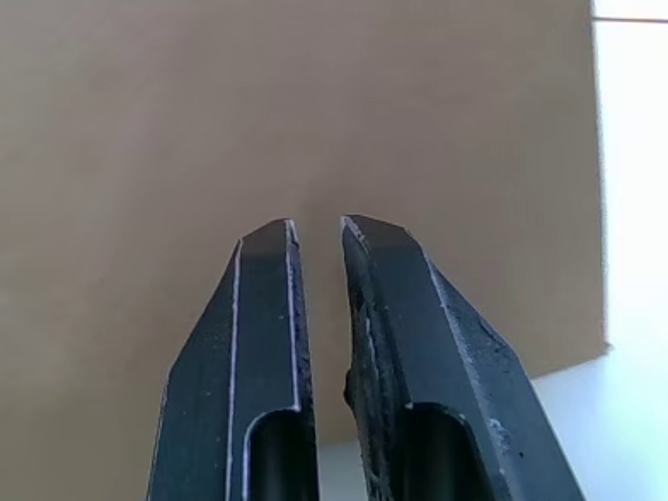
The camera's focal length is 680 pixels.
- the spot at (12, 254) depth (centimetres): 11.0
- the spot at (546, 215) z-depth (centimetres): 12.3
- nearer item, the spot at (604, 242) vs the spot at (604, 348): spot at (604, 242)
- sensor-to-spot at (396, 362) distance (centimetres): 6.9
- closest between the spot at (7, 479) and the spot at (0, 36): spot at (0, 36)
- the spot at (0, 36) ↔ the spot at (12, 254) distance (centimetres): 3.7
